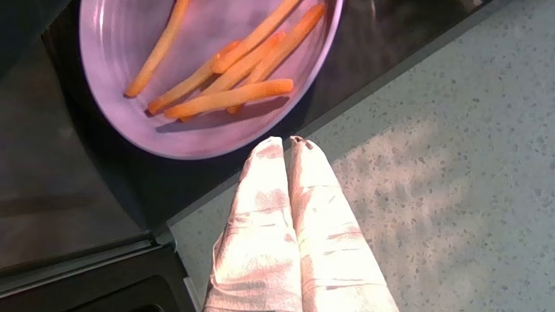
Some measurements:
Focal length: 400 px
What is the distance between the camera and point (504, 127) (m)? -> 0.267
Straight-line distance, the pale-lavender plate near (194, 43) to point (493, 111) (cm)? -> 20.2
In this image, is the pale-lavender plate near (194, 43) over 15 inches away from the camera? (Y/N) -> N
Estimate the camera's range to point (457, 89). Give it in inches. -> 10.8
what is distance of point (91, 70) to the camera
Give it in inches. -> 11.3
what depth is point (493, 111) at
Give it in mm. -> 269
